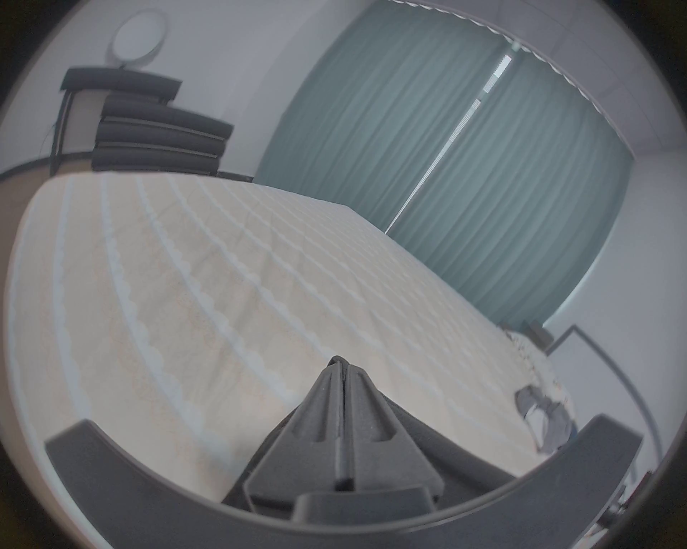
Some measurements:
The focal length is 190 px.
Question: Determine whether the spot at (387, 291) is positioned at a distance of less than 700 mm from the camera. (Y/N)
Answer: Y

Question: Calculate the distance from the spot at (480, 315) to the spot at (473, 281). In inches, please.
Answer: 18.1 in

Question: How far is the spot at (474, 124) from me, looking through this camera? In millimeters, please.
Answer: Around 1011 mm.

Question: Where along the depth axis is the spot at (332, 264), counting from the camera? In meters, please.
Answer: Roughly 0.419 m from the viewpoint.

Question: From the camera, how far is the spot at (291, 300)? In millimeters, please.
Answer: The spot at (291, 300) sits about 259 mm away.

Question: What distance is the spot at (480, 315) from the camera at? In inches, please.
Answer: The spot at (480, 315) sits about 39.3 in away.

